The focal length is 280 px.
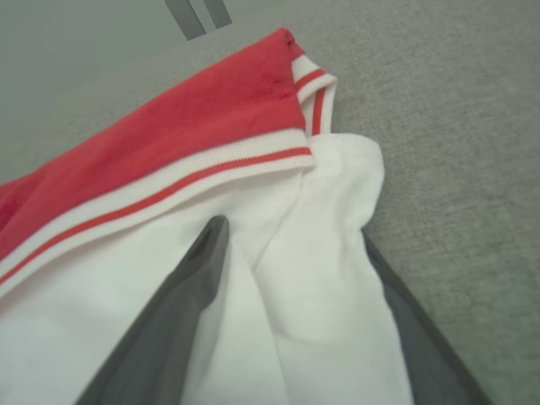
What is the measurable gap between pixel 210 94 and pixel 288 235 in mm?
64

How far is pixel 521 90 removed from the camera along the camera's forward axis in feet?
0.332

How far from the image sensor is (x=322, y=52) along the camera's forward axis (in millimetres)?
157

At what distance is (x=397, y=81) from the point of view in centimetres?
12.4

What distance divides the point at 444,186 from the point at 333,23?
13.4 centimetres

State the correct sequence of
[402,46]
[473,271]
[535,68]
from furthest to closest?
[402,46] → [535,68] → [473,271]

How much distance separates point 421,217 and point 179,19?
57.6cm

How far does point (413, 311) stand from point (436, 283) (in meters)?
0.016

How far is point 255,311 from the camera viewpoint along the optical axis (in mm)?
83

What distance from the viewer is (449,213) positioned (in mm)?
87

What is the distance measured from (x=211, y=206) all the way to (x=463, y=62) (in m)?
0.124

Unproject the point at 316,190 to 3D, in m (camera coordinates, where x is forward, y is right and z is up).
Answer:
(0.099, 0.016, 0.004)

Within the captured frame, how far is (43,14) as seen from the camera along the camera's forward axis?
477 millimetres

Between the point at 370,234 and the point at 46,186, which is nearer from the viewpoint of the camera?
the point at 370,234

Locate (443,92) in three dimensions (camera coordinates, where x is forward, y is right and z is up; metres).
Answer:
(0.112, 0.071, 0.045)

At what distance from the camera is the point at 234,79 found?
11.0cm

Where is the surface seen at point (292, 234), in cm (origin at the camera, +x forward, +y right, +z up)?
(9.5, 0.7, -1.1)

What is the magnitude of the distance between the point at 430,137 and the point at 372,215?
0.129ft

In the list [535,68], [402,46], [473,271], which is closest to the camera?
[473,271]

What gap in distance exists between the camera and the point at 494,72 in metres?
0.110

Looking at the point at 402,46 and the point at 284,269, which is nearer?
the point at 284,269

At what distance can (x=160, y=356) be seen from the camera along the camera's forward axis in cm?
6.3
